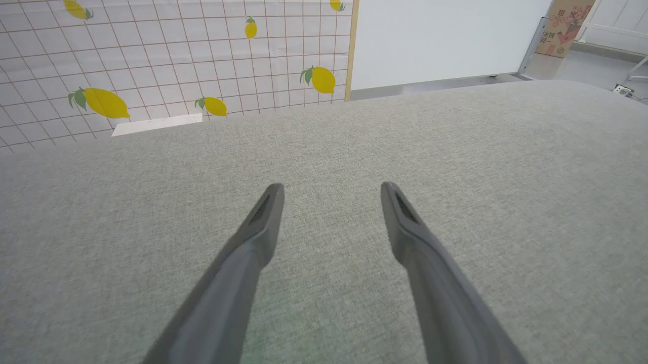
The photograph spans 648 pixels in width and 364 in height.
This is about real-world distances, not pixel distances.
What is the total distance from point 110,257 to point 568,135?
383 millimetres

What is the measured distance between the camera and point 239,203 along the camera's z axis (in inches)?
5.87

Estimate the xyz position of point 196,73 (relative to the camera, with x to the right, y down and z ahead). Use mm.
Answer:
(-332, -261, 640)

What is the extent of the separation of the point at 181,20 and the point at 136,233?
62.3 centimetres

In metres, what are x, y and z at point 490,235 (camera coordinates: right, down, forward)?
(0.095, 0.036, 0.136)

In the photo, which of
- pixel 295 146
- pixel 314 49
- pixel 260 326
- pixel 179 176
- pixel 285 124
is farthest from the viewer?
pixel 314 49

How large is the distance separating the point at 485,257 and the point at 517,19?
155.2cm

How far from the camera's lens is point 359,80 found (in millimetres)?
1038

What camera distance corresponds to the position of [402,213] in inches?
3.43

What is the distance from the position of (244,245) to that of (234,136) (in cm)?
16.0

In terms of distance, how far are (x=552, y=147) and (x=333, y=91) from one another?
675mm

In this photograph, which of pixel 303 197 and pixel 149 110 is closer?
pixel 303 197

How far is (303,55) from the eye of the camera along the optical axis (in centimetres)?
71.2

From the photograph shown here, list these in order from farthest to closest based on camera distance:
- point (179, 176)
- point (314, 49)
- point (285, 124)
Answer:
point (314, 49)
point (285, 124)
point (179, 176)

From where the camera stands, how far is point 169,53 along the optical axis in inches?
23.25

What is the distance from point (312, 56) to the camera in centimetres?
72.6

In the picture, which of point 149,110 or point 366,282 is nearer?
point 366,282

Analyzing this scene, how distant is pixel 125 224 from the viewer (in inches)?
5.28

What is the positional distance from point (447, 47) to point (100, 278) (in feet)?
4.408

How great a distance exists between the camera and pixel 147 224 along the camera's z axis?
135 millimetres

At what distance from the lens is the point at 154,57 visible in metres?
0.584

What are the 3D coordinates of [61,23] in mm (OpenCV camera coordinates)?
(-549, -313, 480)

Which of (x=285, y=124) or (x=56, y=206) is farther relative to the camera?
(x=285, y=124)
